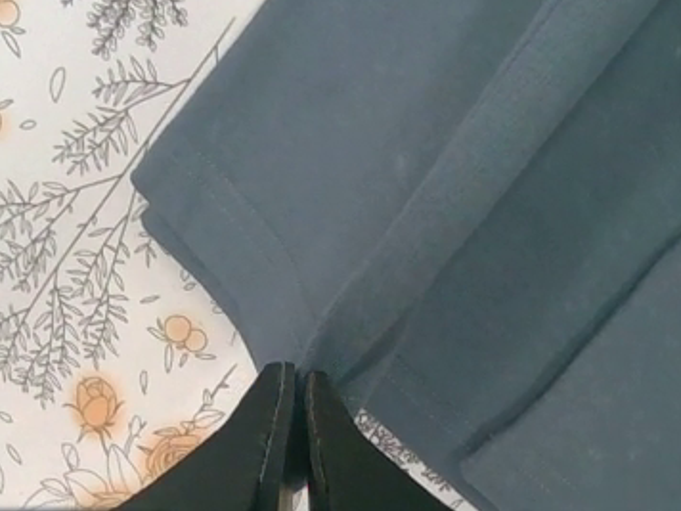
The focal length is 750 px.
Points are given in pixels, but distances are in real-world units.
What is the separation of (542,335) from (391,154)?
0.240ft

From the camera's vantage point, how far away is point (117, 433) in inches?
10.58

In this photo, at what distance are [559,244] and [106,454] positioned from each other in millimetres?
176

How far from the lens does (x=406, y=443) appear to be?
24.6 cm

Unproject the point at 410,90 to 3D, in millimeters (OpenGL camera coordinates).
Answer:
(20, 48, -226)

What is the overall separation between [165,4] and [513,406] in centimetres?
17.0

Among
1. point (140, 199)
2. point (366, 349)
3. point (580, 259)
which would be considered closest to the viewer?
point (366, 349)

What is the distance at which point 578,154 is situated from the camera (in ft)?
0.732

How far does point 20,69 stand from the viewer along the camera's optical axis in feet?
0.831

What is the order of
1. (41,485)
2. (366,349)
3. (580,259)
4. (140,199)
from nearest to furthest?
(366,349), (580,259), (140,199), (41,485)

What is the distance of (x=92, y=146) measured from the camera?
0.253 metres

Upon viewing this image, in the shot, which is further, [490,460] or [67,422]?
[67,422]

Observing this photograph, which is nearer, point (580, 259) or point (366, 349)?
point (366, 349)

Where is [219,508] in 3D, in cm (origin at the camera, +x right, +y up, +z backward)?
(-1.3, -2.6, -7.7)

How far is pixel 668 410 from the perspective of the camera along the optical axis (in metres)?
0.232

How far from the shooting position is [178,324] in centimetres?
25.8

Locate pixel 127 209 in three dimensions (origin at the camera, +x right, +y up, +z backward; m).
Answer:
(-0.073, 0.016, -0.255)

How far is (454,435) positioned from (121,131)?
149 mm

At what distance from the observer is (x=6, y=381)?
273 millimetres

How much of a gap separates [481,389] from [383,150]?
82 mm

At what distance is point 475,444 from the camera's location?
0.244 meters
